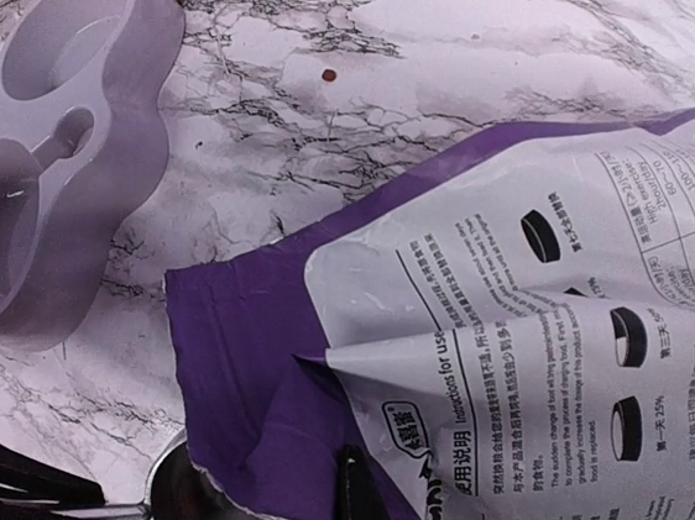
Which is at less depth: pixel (401, 435) or pixel (537, 20)?
Pixel (401, 435)
i need the depth for pixel (545, 497)
(in centimetres)
9 cm
Pixel (576, 439) is less than 4 cm from camera, true?
No
Quick one: pixel (484, 478) or pixel (5, 147), which is farther out from the camera?
Pixel (5, 147)
What's the depth of pixel (99, 418) in this frame in centimetres?
23 cm
Judging from the image, how far is pixel (576, 439) from pixel (401, 435) in centimetres?
5 cm
How far apart, point to point, are pixel (99, 418) and pixel (545, 497) in centimetres?
25 cm
